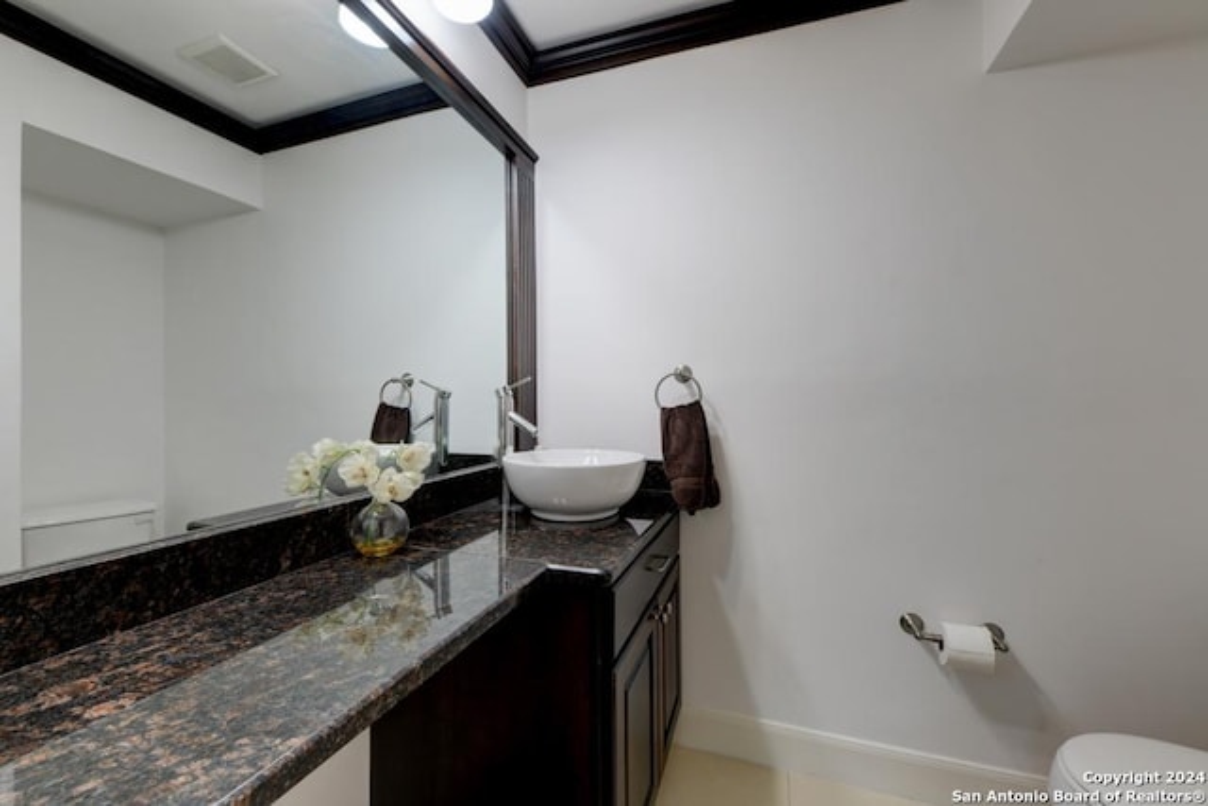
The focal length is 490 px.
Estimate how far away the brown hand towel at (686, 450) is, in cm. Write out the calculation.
Endpoints: (677, 404), (698, 511)
Physical size ≈ 34.9 cm
Size in pixels = √((698 - 677)² + (511 - 404)²) = 109 px
Distance = focal length × physical size / size in pixels = 490 × 34.9 / 109 = 156.9 cm
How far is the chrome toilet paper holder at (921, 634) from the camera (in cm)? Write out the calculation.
Endpoints: (899, 627), (1007, 641)
Physical size ≈ 31.3 cm
Size in pixels = √((1007 - 899)² + (641 - 627)²) = 109 px
Distance = focal length × physical size / size in pixels = 490 × 31.3 / 109 = 140.7 cm
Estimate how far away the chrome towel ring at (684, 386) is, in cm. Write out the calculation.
Endpoints: (653, 390), (703, 391)
Physical size ≈ 16.7 cm
Size in pixels = √((703 - 653)² + (391 - 390)²) = 50 px
Distance = focal length × physical size / size in pixels = 490 × 16.7 / 50 = 163.7 cm
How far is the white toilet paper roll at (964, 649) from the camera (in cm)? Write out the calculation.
Endpoints: (938, 653), (996, 652)
Physical size ≈ 15.8 cm
Size in pixels = √((996 - 938)² + (653 - 652)²) = 58 px
Distance = focal length × physical size / size in pixels = 490 × 15.8 / 58 = 133.5 cm
